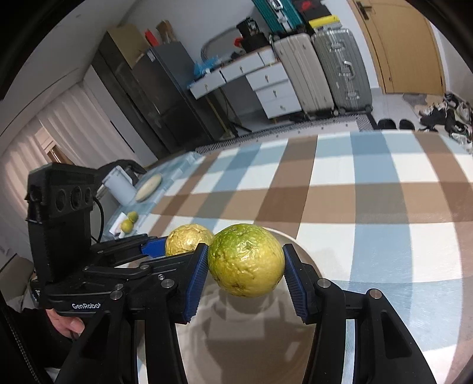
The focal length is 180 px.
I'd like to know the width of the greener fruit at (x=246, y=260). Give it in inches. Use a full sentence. To grasp the greener fruit at (x=246, y=260), the gripper must open about 1.8 inches.
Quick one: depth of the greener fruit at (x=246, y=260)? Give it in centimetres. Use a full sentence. From the lens, the greener fruit at (x=246, y=260) is about 9.4 centimetres away.
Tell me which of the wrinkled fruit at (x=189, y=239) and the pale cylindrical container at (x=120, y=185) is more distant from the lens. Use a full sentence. Depth comparison of the wrinkled fruit at (x=189, y=239) and the pale cylindrical container at (x=120, y=185): the farther is the pale cylindrical container.
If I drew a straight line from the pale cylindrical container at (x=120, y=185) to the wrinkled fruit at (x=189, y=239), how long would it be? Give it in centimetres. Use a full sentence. The distance separating the pale cylindrical container at (x=120, y=185) and the wrinkled fruit at (x=189, y=239) is roughly 104.5 centimetres.
